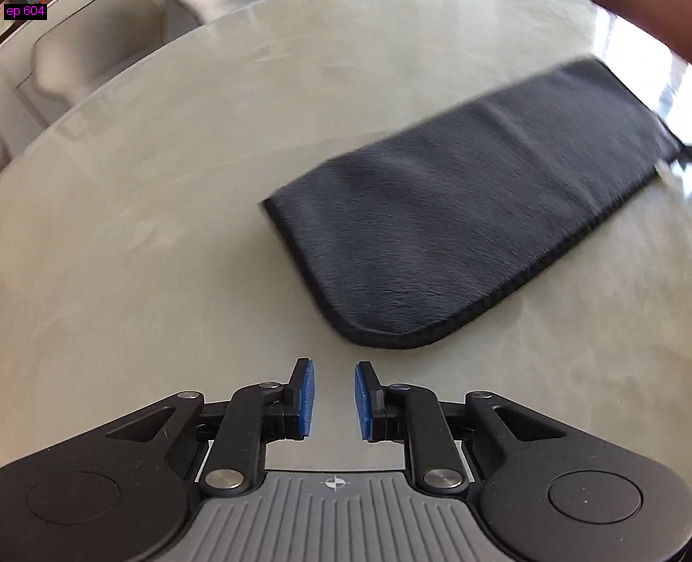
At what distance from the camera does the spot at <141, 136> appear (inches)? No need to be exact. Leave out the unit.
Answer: 15
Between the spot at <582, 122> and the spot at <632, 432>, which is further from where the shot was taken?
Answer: spot at <582, 122>
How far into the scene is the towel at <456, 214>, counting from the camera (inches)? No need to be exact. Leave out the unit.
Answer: 9
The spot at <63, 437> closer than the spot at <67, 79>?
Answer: Yep.
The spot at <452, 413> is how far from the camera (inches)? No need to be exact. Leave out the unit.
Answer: 4
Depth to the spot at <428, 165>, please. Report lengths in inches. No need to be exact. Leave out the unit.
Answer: 10
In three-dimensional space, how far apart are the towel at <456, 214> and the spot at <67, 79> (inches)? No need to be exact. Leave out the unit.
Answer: 47
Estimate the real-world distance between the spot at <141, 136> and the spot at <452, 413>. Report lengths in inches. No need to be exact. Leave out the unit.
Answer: 17
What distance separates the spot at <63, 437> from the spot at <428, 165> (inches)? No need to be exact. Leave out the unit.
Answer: 14
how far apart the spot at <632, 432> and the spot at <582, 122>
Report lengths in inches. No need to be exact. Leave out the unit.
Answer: 9
